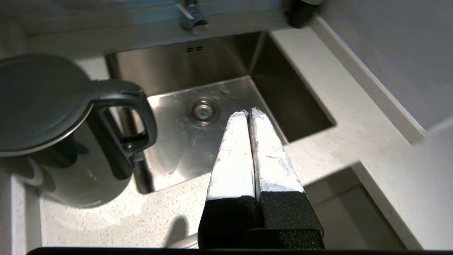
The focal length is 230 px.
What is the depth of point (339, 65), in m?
0.711
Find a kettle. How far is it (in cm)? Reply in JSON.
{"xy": [68, 151], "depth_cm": 24.7}
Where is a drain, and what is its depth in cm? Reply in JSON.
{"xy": [203, 108], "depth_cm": 81.2}
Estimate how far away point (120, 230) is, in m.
0.393
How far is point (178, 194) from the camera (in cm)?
43.9
